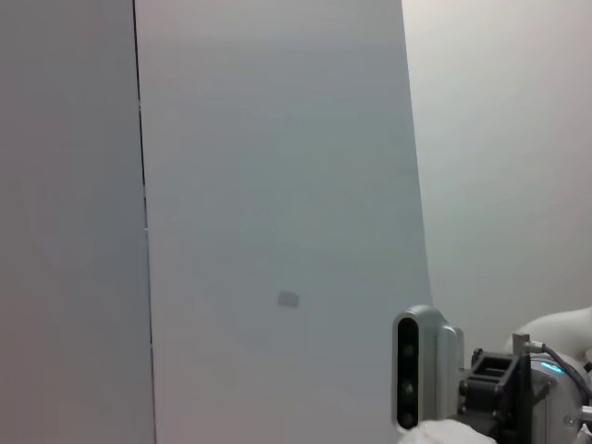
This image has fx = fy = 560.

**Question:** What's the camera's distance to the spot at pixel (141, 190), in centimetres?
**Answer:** Roughly 83.7 centimetres.

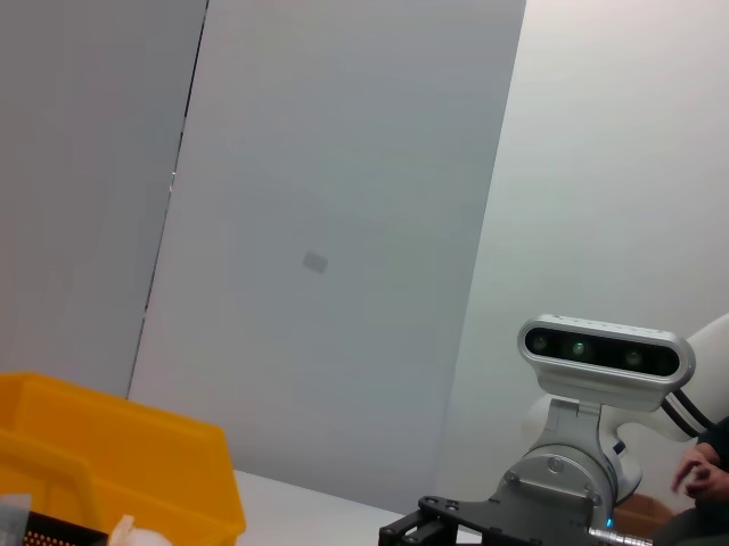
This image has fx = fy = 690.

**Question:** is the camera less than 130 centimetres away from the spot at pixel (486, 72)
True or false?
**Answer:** True.

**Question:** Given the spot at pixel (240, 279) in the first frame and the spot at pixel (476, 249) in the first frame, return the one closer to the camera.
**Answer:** The spot at pixel (240, 279) in the first frame.

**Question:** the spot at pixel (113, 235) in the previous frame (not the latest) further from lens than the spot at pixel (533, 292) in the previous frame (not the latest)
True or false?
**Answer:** False.

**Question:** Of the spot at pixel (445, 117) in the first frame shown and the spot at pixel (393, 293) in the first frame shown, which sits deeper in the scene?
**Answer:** The spot at pixel (445, 117) in the first frame shown.

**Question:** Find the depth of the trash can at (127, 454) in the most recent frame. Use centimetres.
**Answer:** Roughly 52.8 centimetres.

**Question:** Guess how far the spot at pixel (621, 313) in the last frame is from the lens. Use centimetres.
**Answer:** Roughly 252.4 centimetres.

